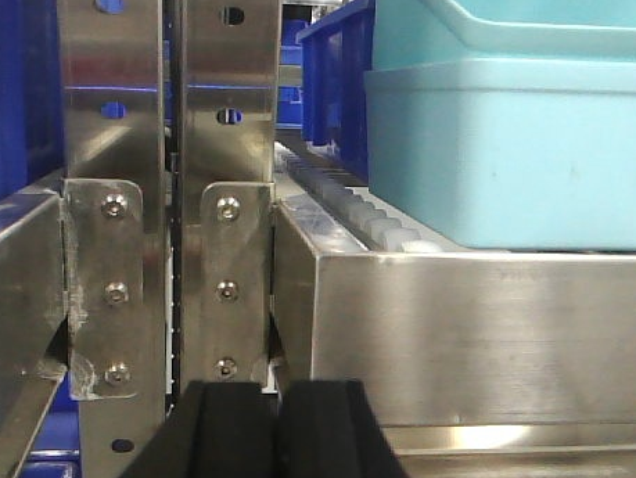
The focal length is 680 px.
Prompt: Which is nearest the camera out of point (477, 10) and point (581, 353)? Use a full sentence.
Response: Point (477, 10) and point (581, 353) differ in depth, and the closer of them is point (581, 353).

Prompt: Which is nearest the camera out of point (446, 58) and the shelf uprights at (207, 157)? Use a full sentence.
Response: Point (446, 58) and the shelf uprights at (207, 157) differ in depth, and the closer of them is the shelf uprights at (207, 157).

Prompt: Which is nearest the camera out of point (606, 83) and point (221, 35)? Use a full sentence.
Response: Point (606, 83) and point (221, 35) differ in depth, and the closer of them is point (221, 35).

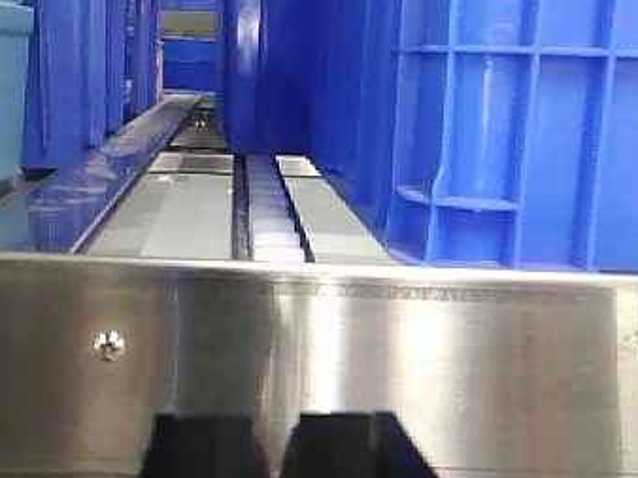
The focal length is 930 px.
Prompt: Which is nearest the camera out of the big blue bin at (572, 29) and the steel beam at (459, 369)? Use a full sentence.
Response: The big blue bin at (572, 29) and the steel beam at (459, 369) differ in depth, and the closer of them is the steel beam.

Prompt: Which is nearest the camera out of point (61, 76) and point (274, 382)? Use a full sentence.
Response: Point (61, 76) and point (274, 382) differ in depth, and the closer of them is point (274, 382).

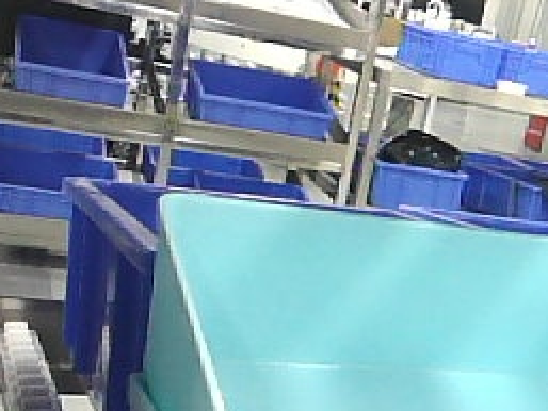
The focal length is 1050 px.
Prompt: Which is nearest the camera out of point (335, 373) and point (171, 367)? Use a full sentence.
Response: Point (335, 373) and point (171, 367) differ in depth, and the closer of them is point (171, 367).

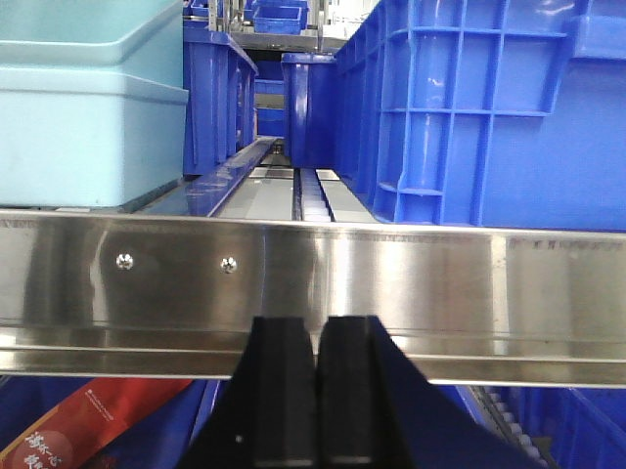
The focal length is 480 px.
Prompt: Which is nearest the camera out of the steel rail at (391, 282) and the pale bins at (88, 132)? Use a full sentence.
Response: The steel rail at (391, 282) and the pale bins at (88, 132) differ in depth, and the closer of them is the steel rail.

